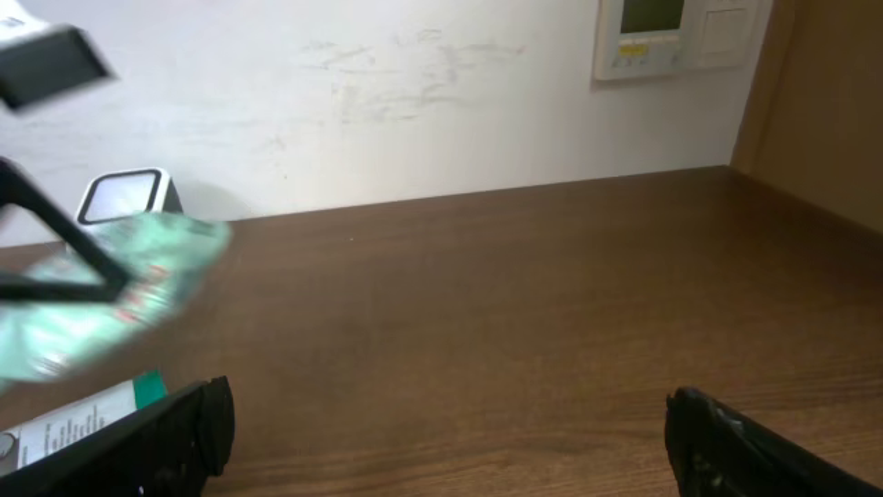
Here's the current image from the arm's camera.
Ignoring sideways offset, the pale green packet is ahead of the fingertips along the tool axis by 98 mm.
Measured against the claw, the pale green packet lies left.
